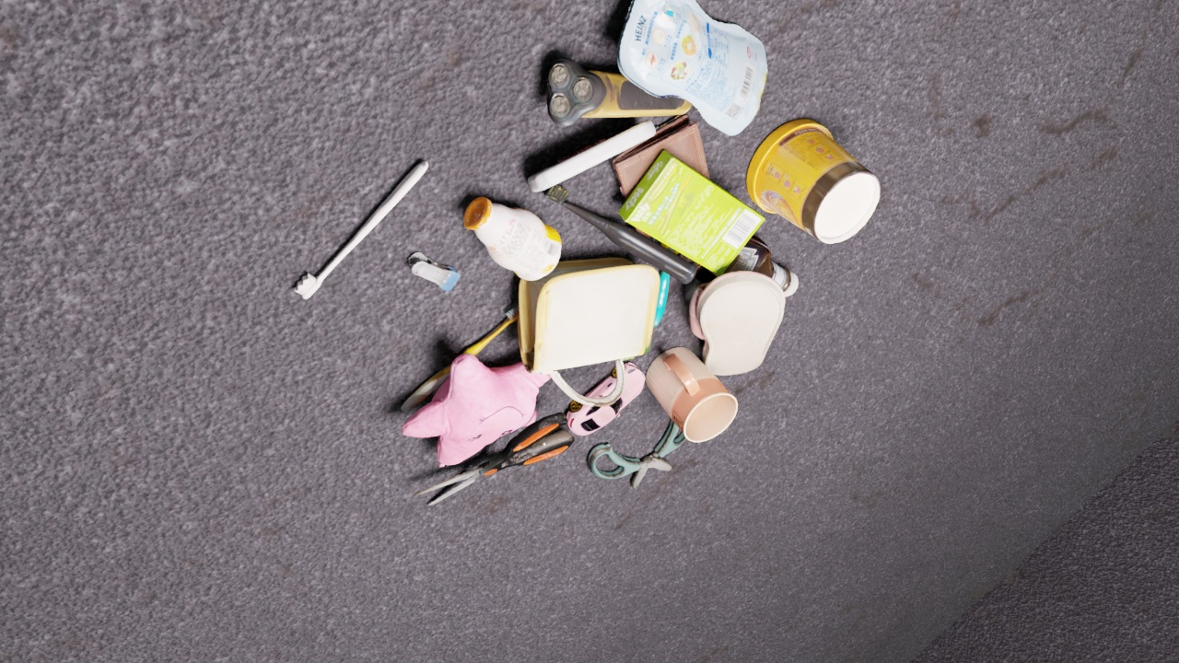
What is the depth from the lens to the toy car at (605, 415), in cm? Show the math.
Opposite edges: (569, 429), (644, 373)
Actual span across the line of sight ≈ 12.2 cm
Span in the image = √((644 − 569)² + (429 − 373)²) = 94 px
Focal length ≈ 850 px
Distance from the camera = focal length × actual span ÷ span in the image = 850 × 12.2 ÷ 94 = 110.3 cm
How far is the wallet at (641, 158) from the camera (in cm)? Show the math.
Opposite edges: (611, 165), (703, 144)
Actual span across the line of sight ≈ 10.5 cm
Span in the image = √((703 − 611)² + (165 − 144)²) = 94 px
Distance from the camera = focal length × actual span ÷ span in the image = 850 × 10.5 ÷ 94 = 94.9 cm
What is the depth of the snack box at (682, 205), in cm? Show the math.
Opposite edges: (638, 182), (741, 251)
Actual span across the line of sight ≈ 13.7 cm
Span in the image = √((741 − 638)² + (251 − 182)²) = 124 px
Distance from the camera = focal length × actual span ÷ span in the image = 850 × 13.7 ÷ 124 = 93.9 cm
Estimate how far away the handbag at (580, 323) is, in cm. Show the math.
Opposite edges: (518, 315), (655, 315)
Actual span across the line of sight ≈ 15.8 cm
Span in the image = 655 − 518 = 137 px
Distance from the camera = focal length × actual span ÷ span in the image = 850 × 15.8 ÷ 137 = 98.0 cm
